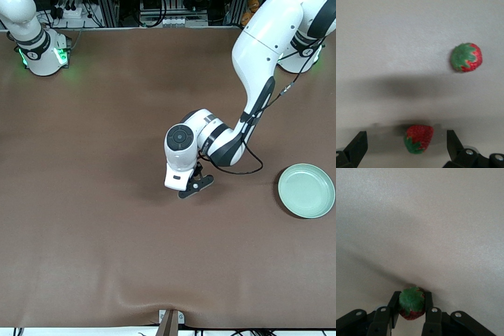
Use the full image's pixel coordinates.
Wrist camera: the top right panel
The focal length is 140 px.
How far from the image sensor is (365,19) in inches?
6.00

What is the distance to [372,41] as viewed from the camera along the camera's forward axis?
0.511 ft

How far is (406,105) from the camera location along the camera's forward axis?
0.541 ft

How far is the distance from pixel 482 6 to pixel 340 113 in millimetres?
210

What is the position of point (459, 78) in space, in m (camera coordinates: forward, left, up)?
(0.161, -0.046, 0.007)

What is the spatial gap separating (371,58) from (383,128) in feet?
0.290

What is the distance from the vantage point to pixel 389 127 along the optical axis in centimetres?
17.0

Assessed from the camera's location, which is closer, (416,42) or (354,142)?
(354,142)

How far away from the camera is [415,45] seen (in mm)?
157

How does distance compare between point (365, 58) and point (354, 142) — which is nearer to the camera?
point (354, 142)

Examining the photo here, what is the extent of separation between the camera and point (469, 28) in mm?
154

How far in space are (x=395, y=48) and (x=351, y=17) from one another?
0.059 metres

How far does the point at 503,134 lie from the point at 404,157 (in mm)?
129

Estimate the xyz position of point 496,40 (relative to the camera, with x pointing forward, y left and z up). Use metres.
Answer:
(0.156, -0.087, 0.050)

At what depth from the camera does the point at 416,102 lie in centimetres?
16.5

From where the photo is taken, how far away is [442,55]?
0.159 meters

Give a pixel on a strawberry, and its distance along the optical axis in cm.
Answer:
(419, 137), 15.1 cm
